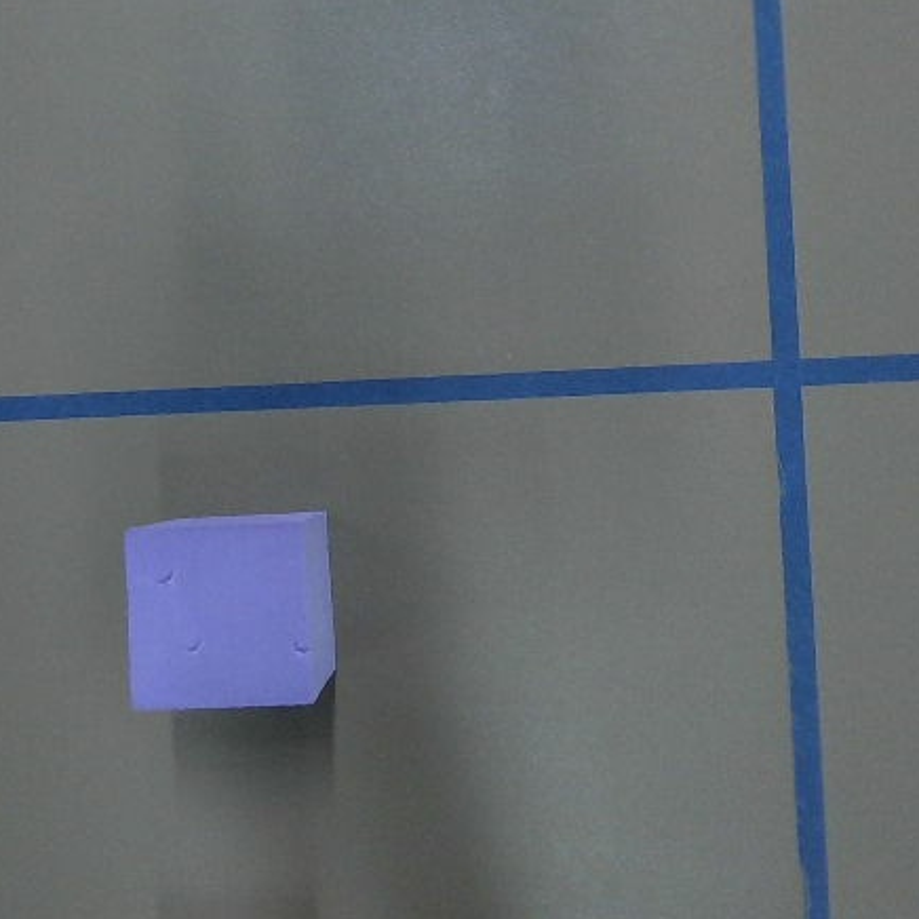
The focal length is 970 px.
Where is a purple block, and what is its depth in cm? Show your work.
Location: (226, 591)
Opposite edges: (226, 516), (234, 708)
Span in pixels = √((234 - 226)² + (708 - 516)²) = 192 px
Real span ≈ 6.3 cm
Depth = focal length × real span / span in pixels = 970 × 6.3 / 192 = 31.8 cm
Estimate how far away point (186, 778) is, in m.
0.382
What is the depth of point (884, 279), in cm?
36.3
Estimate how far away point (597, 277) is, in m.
0.374
